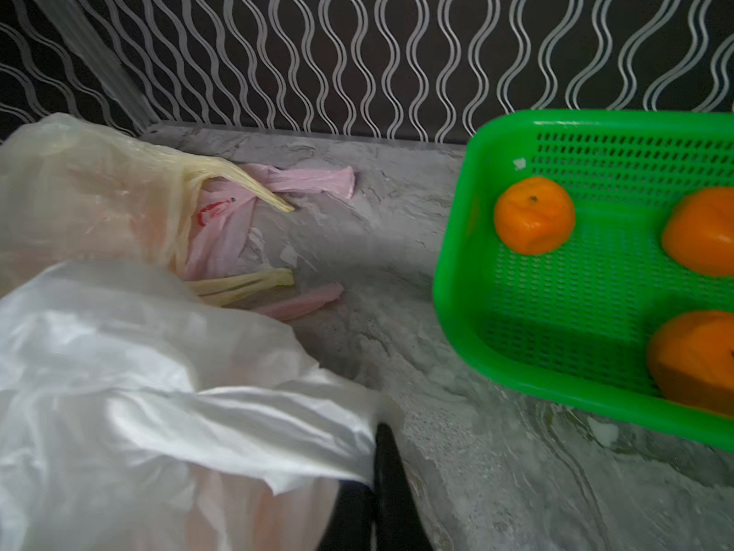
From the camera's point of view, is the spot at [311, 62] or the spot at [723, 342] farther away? The spot at [311, 62]
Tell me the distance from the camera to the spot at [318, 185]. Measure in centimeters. About 45.9 centimetres
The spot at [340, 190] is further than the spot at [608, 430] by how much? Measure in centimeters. About 20.4 centimetres
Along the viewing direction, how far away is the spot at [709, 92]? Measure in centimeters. About 33.7 centimetres
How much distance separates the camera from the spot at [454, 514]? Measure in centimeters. About 23.9 centimetres
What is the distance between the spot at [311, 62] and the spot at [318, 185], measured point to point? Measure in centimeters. About 18.7 centimetres
